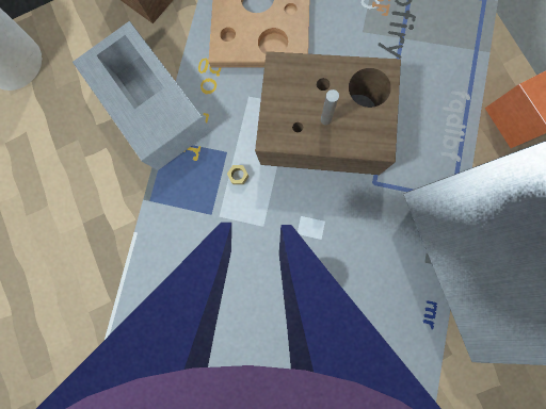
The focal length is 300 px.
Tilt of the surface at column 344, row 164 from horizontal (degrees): 90°
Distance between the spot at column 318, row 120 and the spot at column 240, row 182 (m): 0.084 meters
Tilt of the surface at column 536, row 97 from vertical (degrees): 89°
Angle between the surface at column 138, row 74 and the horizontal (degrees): 0°
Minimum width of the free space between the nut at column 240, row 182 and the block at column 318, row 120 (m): 0.014 meters
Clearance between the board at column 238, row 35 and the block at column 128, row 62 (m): 0.035 meters
